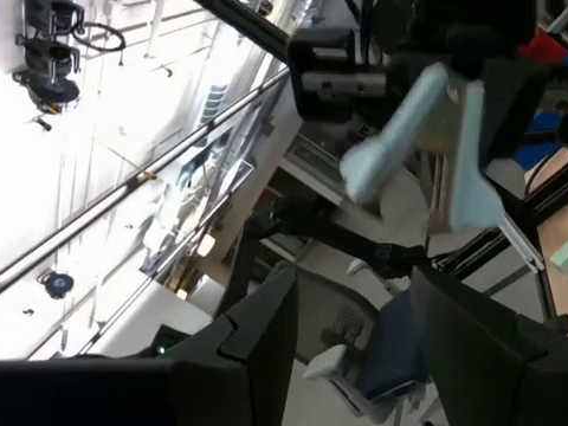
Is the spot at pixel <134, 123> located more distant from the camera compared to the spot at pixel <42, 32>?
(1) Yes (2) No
(1) Yes
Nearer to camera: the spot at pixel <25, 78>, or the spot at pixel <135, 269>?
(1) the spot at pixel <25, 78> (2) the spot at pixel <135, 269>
(1) the spot at pixel <25, 78>
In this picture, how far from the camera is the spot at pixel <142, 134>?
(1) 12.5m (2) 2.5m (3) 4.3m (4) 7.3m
(3) 4.3m
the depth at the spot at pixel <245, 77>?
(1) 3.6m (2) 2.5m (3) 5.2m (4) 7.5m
(3) 5.2m
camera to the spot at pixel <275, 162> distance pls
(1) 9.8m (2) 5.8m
(2) 5.8m
